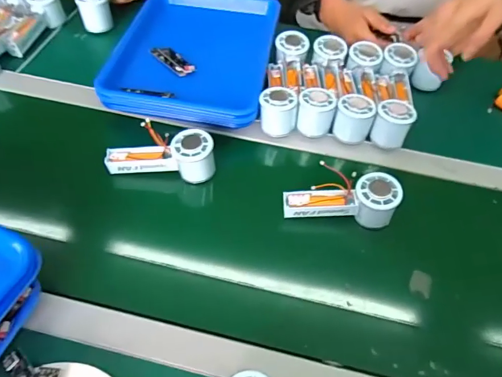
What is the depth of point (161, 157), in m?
0.541
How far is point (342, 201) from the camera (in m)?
0.518
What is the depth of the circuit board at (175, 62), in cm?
67.5
